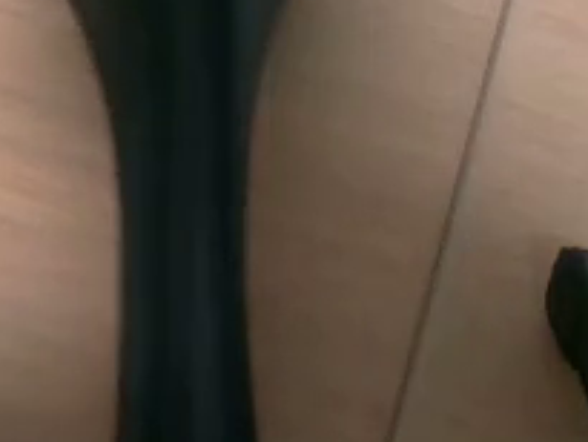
Are the camera and the black utensil handle at column 185, row 136 separated by more than 9in? Answer yes or no. no
How far back from the lens is the point at column 394, row 331? around 5.5in
Work out how far the point at column 133, row 340 is from the black utensil handle at column 185, row 136. around 1.1in
Which is the more distant of the point at column 385, row 170 and the point at column 213, row 219? the point at column 385, row 170
The point at column 385, row 170 and the point at column 153, row 187: distance? around 1.5in
Is the point at column 153, row 187 out past 3in from the camera? Answer yes or no. yes
Which one is more in the foreground, the point at column 400, row 225 or the point at column 133, row 340? the point at column 133, row 340
Length of the straight line joining the point at column 256, row 279 and the point at column 400, row 225? around 0.9in
